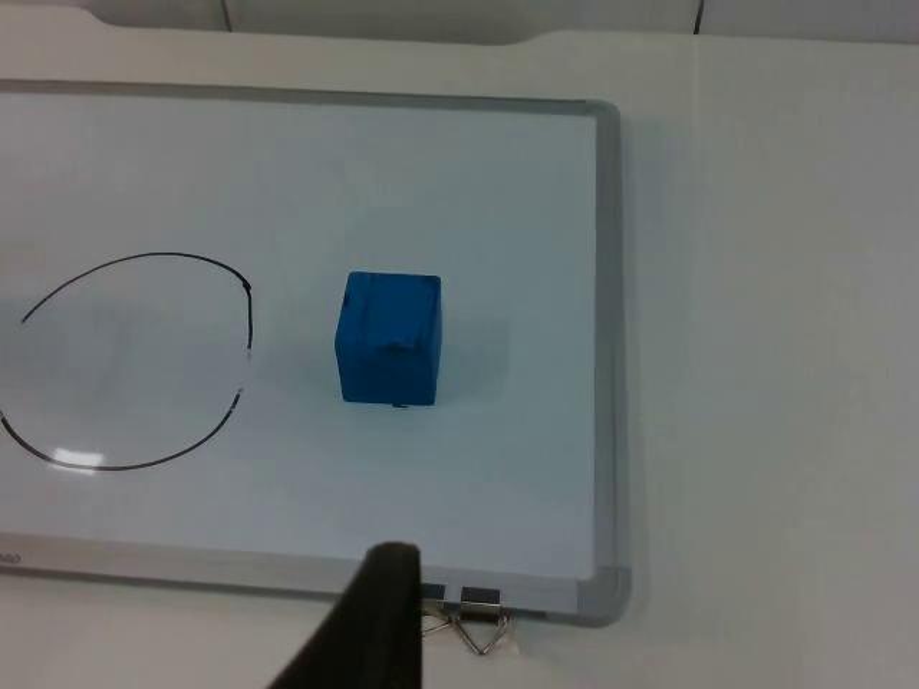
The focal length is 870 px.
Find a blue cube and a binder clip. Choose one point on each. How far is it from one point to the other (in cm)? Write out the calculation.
Blue cube: at (389, 338), depth ≈ 42.3 cm
Binder clip: at (483, 632), depth ≈ 38.7 cm
Gap in the image plane ≈ 13.9 cm
Depth gap = 42.3 - 38.7 = 3.6 cm
Distance = sqrt(gap in the image plane^2 + depth gap^2) = sqrt(13.9^2 + 3.6^2) = 14.4 cm
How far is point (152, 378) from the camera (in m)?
0.478
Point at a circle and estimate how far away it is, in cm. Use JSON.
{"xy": [145, 257], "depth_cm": 53.9}
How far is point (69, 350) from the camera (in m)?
0.493
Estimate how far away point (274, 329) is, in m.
0.498
